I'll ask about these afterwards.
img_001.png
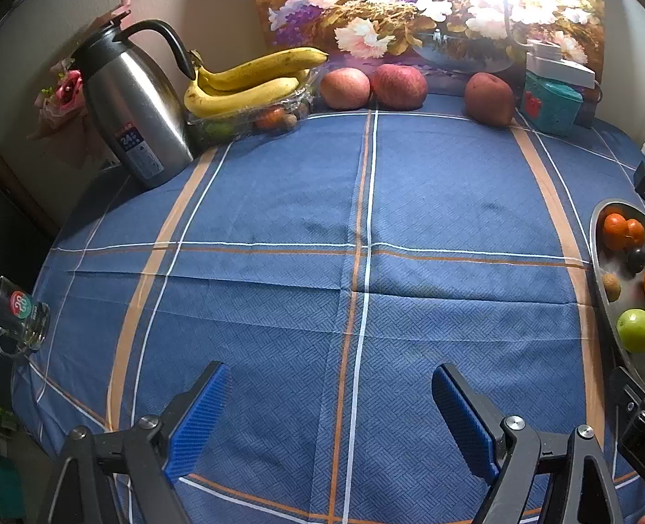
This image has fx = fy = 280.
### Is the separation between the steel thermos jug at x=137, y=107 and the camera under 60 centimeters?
yes

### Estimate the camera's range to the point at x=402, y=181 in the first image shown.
26.6 centimeters

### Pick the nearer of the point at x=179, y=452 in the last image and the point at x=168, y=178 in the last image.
the point at x=179, y=452 in the last image

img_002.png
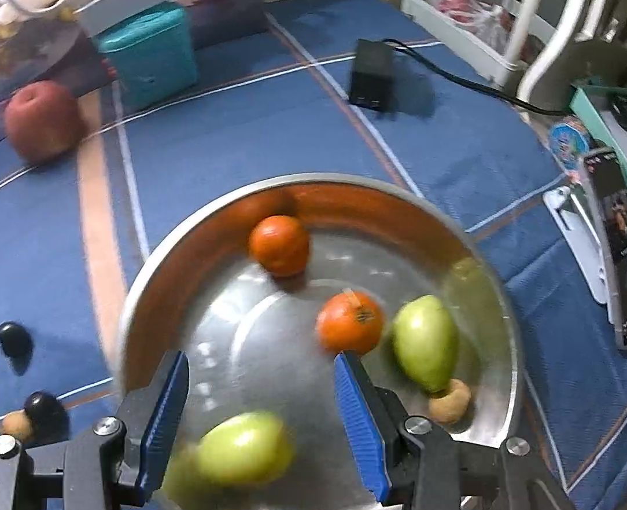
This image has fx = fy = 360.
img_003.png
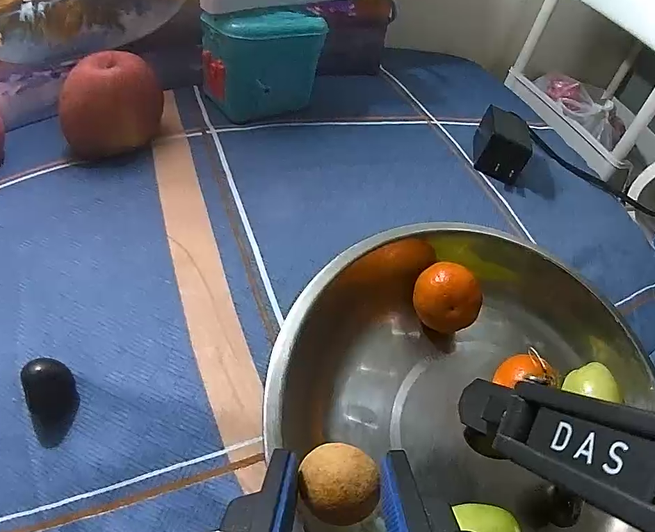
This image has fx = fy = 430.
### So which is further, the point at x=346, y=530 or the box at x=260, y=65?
the box at x=260, y=65

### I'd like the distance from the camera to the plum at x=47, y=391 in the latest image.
15.0 centimeters

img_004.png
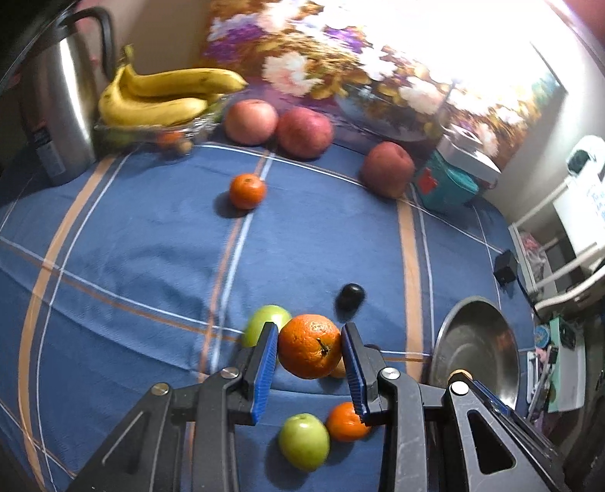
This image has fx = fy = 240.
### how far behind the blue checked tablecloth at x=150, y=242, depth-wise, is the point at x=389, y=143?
9.1 centimeters

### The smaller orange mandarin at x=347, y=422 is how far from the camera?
14.6 centimeters

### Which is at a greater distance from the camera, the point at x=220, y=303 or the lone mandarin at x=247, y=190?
the lone mandarin at x=247, y=190

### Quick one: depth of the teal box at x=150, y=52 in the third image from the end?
24.4 centimeters

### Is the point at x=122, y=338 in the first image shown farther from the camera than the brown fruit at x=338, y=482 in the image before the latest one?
yes

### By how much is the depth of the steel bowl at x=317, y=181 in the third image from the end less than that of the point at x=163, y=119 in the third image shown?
8.5 centimeters

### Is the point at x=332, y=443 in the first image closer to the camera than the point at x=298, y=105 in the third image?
yes

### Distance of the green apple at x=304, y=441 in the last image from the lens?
12.7 centimeters

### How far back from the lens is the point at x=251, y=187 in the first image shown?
30.4 centimeters

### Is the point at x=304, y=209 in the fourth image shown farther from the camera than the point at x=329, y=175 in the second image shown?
yes

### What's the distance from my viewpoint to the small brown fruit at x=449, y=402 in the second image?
17.9 centimeters

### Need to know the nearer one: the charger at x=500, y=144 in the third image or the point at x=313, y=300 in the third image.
the point at x=313, y=300 in the third image

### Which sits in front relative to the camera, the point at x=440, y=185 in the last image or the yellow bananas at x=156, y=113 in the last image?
the yellow bananas at x=156, y=113 in the last image

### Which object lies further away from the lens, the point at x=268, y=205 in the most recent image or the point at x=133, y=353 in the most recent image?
the point at x=268, y=205 in the most recent image

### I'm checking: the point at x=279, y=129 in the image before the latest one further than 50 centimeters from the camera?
no

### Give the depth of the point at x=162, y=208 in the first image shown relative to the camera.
32.6 centimeters

